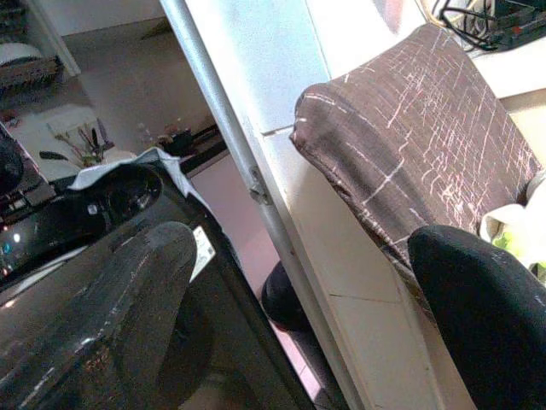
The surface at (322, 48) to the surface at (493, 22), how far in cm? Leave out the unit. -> 44.7
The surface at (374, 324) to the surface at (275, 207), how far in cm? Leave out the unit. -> 23.0
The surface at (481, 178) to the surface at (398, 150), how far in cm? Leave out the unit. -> 14.1
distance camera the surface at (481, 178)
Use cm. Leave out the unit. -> 33.4
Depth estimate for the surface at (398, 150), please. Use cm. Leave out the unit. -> 24.9
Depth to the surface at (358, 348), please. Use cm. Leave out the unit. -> 56.3
